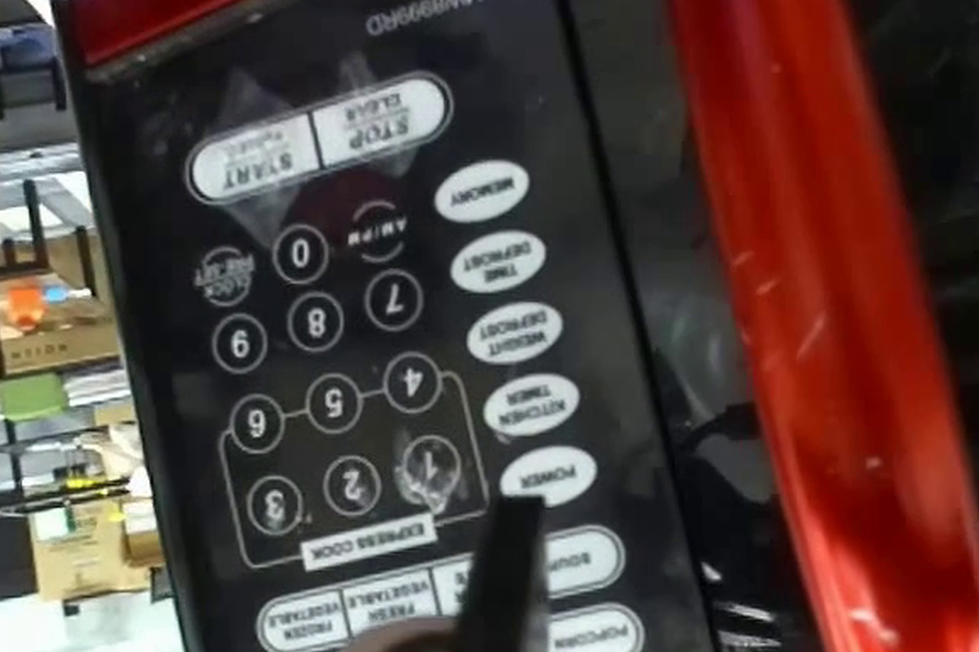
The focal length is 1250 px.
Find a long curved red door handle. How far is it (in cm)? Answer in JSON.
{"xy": [854, 391], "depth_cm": 16.4}
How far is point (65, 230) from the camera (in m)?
2.414
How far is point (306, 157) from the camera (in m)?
0.223
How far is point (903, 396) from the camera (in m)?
0.164
